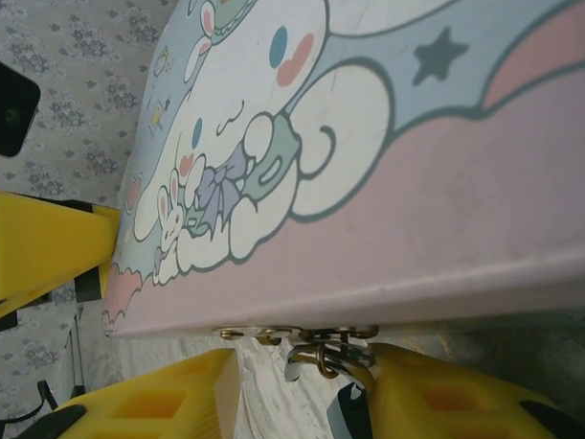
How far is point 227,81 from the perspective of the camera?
7.9 centimetres

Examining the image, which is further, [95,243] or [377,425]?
[95,243]

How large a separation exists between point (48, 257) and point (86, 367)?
1.435 ft

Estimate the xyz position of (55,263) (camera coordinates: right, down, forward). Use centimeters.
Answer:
(-7.7, 1.4, 12.2)

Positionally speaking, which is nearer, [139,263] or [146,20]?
[139,263]

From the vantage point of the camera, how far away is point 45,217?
0.120m

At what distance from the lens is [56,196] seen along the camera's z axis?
1.937 feet

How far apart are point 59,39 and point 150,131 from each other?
1.867 feet

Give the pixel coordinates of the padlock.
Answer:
(350, 421)

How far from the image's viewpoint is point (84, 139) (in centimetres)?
59.7

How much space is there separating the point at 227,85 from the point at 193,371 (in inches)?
2.37

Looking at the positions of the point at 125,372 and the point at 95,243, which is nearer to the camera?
the point at 95,243

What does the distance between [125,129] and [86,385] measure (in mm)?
393

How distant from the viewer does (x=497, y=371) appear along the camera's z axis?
9.2 centimetres

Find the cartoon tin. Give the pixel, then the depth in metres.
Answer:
(420,183), 0.034 metres

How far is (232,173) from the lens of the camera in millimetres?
66

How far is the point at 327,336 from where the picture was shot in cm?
7.1

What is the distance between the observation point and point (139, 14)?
60.3cm

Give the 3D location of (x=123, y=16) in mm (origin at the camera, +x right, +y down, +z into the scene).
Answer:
(-267, -322, 593)
